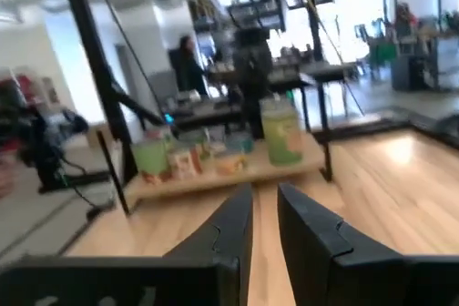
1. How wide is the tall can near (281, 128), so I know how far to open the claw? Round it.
About 7 cm
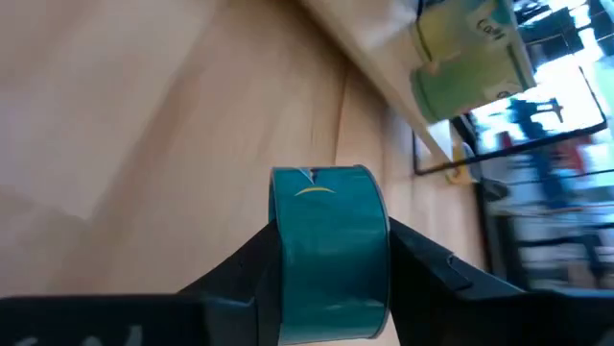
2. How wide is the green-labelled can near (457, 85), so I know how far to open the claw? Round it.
About 5 cm
